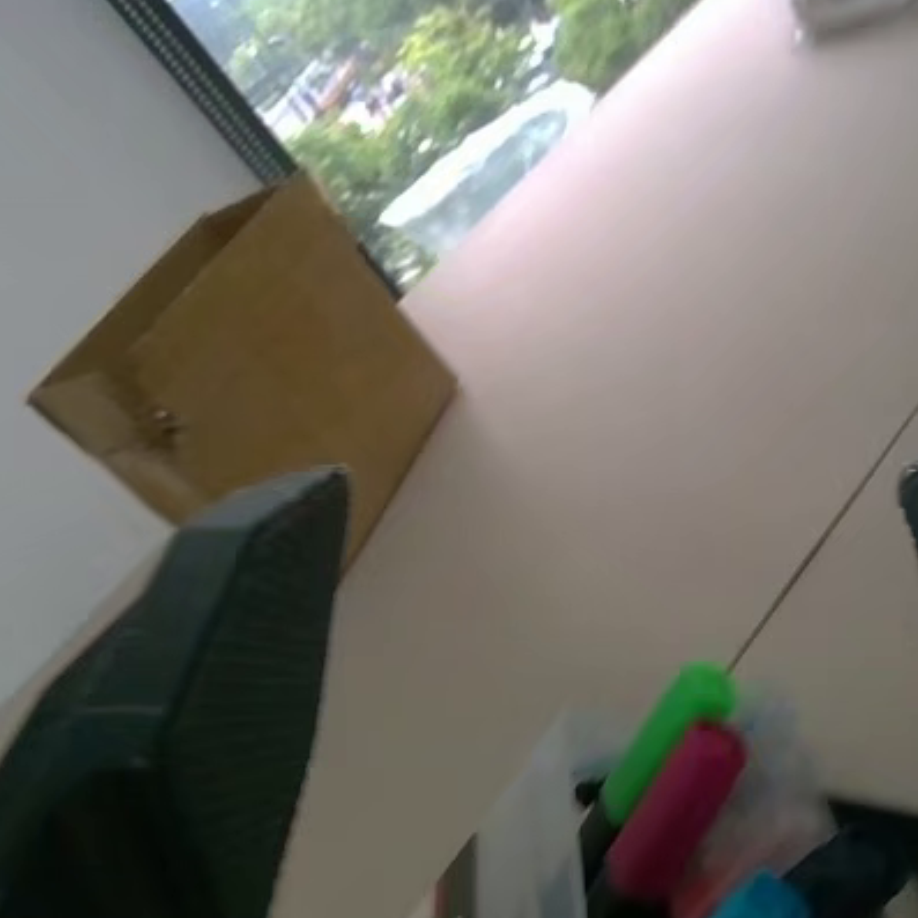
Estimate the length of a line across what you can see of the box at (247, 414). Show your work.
True size ≈ 15.2 cm
Opposite edges: (157, 510), (378, 277)
Size in the image = √((378 - 157)² + (510 - 277)²) = 321 px
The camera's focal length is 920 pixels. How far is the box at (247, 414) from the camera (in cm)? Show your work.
Distance from the camera = focal length × true size / size in the image = 920 × 15.2 / 321 = 43.6 cm
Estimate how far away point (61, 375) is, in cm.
42.4
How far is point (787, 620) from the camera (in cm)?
26.0
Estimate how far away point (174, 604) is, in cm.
6.7
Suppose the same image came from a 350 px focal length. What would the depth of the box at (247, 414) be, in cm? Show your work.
Distance from the camera = focal length × true size / size in the image = 350 × 15.2 / 321 = 16.6 cm
